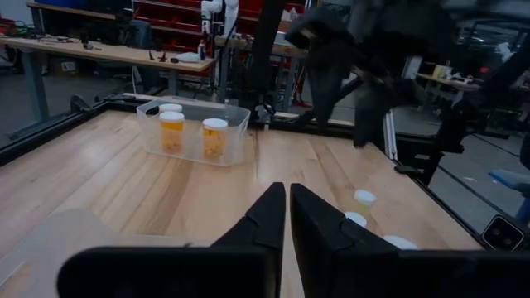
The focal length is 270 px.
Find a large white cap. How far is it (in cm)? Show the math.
Pixel: (214, 123)
Endpoints: (203, 124), (227, 124)
Span in pixels = 227 - 203 = 24 px
Actual span ~ 4.4 cm
Depth = focal length * actual span / span in pixels = 270 * 4.4 / 24 = 49.5 cm
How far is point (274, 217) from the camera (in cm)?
7.5
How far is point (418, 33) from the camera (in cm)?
24.5
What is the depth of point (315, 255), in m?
0.074
